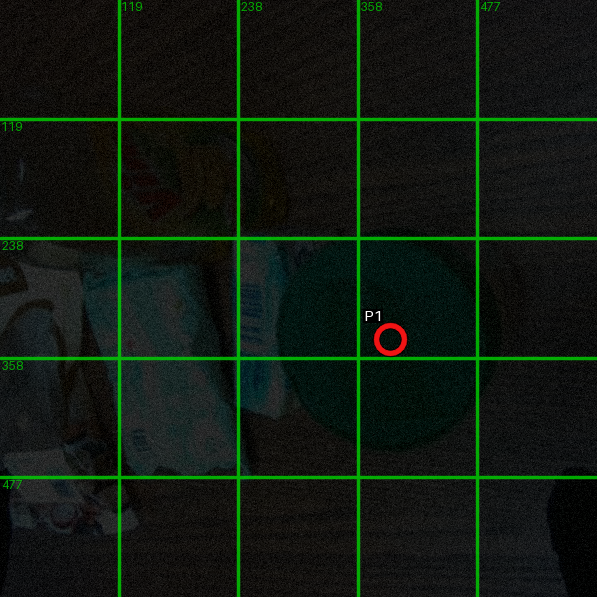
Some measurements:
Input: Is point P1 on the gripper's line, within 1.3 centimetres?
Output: nope
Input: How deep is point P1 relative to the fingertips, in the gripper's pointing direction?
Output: 6.6 centimetres
